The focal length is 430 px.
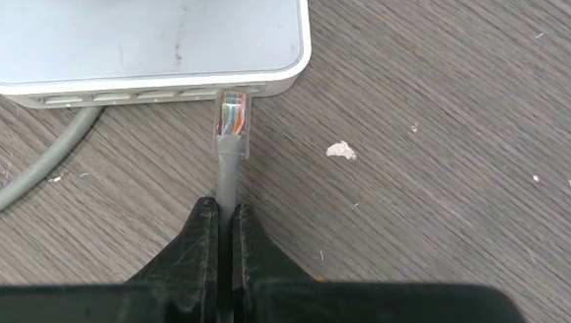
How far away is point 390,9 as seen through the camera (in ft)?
0.529

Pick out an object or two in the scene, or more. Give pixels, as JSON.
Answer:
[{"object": "clear plug", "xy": [232, 122]}, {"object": "grey cable", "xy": [226, 178]}]

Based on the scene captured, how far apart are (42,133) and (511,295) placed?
177mm

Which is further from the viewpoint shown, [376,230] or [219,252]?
[376,230]

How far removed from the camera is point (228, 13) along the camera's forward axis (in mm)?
130

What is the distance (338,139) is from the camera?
0.156 m

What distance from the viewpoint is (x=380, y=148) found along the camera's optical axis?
0.157 meters

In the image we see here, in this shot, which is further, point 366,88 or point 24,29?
point 366,88

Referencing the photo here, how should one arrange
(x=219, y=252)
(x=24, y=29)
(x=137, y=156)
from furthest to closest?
(x=137, y=156) → (x=24, y=29) → (x=219, y=252)

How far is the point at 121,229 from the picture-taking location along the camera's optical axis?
149mm

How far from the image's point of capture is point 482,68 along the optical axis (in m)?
0.161

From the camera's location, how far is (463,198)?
6.18 inches

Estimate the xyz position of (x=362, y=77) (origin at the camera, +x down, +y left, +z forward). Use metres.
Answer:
(-0.031, -0.027, 0.158)

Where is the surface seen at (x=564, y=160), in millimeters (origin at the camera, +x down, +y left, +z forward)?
(-1, -97, 160)

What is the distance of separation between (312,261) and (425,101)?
0.070m

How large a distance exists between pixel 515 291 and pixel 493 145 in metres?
0.051

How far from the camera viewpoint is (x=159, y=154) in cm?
15.2

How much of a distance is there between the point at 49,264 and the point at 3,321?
135mm
